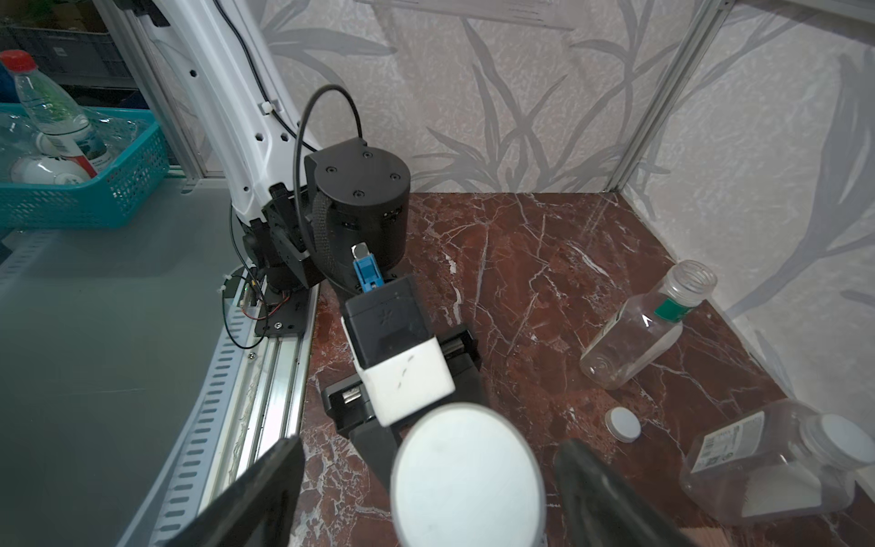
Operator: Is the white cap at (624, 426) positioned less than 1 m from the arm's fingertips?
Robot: yes
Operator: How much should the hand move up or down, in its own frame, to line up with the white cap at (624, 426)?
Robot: down by 0.258 m
